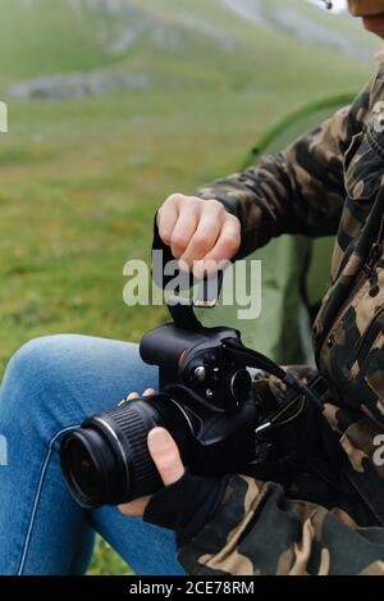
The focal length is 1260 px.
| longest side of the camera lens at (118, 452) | 0.098 m |
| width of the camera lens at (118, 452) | 0.068 m |
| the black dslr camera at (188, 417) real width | 0.115 m |
